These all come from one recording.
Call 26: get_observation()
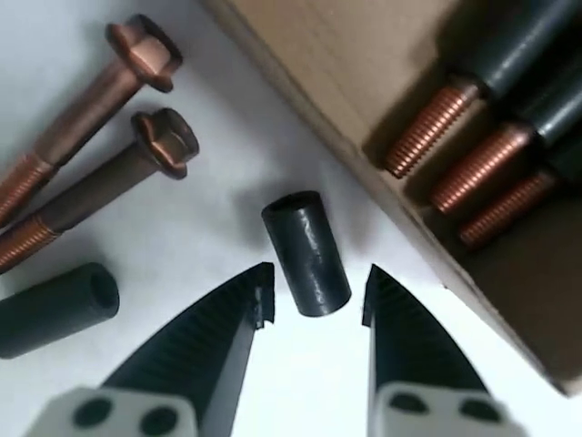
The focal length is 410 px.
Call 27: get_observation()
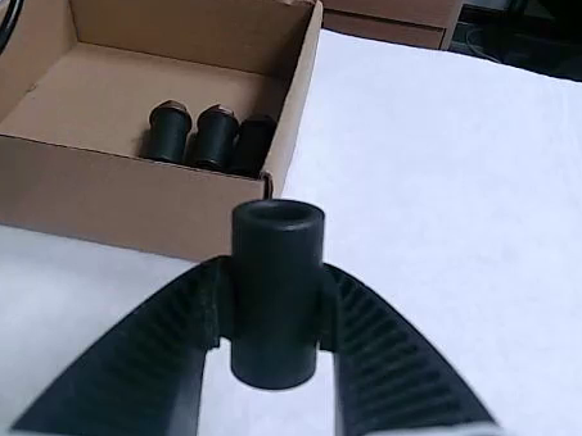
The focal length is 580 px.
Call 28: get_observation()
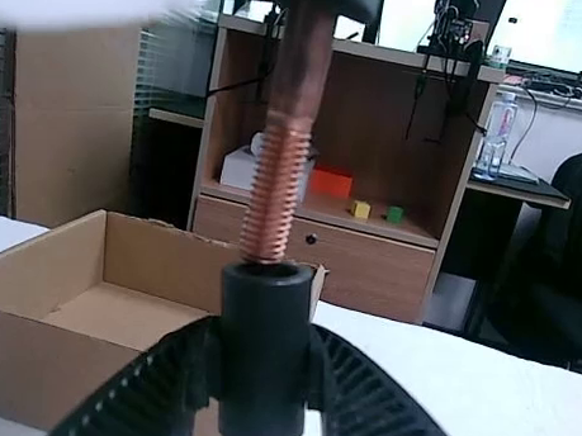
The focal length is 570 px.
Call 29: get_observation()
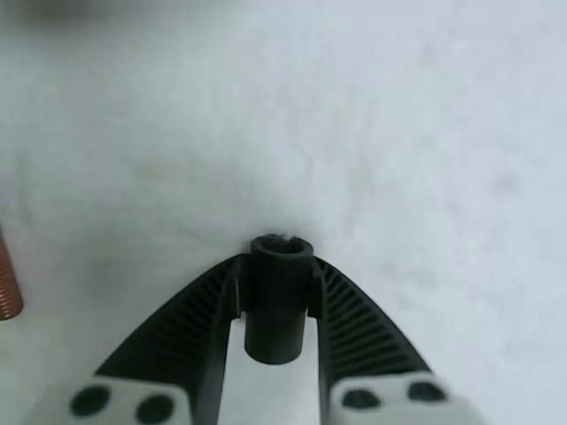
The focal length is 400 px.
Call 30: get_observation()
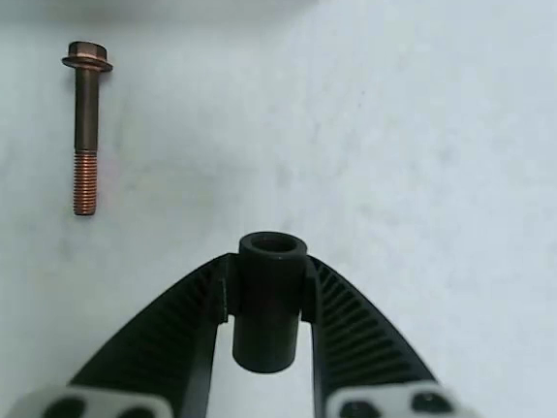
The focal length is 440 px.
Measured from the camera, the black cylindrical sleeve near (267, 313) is 5.0 in away.
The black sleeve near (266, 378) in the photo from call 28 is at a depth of 4.9 in.
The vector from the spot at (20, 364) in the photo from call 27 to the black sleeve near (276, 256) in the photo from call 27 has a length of 5.3 in.
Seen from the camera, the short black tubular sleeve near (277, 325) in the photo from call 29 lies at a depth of 5.1 in.
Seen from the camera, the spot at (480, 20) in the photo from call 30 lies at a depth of 7.1 in.
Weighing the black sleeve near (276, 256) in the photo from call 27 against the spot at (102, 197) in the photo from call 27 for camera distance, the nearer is the black sleeve near (276, 256) in the photo from call 27.
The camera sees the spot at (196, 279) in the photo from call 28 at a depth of 15.1 in.
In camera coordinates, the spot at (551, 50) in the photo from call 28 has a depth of 79.3 in.
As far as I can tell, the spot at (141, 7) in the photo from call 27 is 13.4 in from the camera.
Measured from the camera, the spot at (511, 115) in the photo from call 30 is 7.0 in away.
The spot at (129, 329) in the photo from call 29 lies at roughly 6.0 in from the camera.
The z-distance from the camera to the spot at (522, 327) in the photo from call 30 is 7.1 in.
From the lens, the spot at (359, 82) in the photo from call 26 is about 4.6 in away.
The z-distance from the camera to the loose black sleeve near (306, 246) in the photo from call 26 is 4.7 in.
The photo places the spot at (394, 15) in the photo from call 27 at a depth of 44.2 in.
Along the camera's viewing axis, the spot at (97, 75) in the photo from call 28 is 55.5 in out.
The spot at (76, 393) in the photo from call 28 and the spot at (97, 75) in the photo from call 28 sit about 51.4 in from each other.
